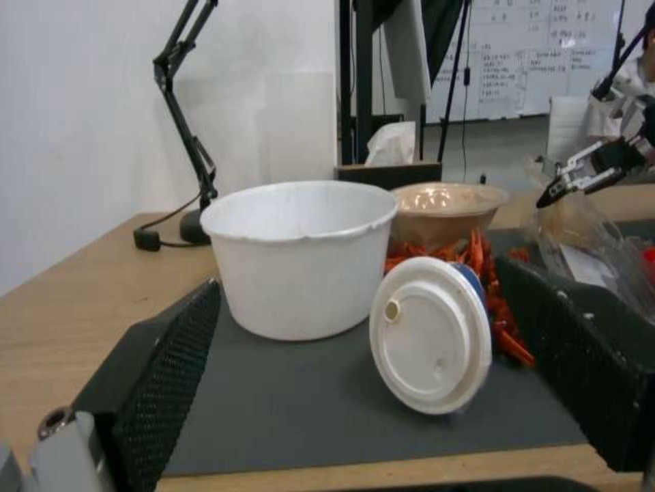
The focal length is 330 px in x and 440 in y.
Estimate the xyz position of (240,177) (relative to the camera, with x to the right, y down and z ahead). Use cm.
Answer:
(-21.1, -13.4, 80.6)

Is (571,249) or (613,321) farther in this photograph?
(571,249)

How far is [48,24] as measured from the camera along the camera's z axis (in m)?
0.720

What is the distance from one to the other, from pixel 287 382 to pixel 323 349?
1.95 inches

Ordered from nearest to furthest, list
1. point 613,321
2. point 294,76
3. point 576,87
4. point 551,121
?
point 613,321, point 294,76, point 551,121, point 576,87

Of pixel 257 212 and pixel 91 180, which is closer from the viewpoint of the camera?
pixel 257 212

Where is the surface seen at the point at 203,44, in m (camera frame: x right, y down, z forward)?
(-0.277, -0.347, 0.739)

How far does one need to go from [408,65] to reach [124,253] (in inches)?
46.42

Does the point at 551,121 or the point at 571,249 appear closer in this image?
the point at 571,249

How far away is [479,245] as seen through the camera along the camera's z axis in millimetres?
410

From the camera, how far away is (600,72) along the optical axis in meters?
2.460

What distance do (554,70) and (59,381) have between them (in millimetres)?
3102

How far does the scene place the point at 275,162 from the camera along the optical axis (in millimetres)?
762

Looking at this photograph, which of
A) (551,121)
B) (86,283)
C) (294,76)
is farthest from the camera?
(551,121)

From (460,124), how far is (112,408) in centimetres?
285.3

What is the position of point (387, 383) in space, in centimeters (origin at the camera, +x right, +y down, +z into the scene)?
(4.5, 7.4, 24.8)

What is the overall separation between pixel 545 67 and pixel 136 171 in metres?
2.802

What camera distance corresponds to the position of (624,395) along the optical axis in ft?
0.228

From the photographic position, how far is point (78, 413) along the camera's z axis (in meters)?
0.066

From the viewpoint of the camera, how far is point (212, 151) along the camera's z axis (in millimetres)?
791

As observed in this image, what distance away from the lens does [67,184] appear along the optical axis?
2.623 ft

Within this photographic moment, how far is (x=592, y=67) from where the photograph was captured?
244.7 centimetres

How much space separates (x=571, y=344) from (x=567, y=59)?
3105 millimetres
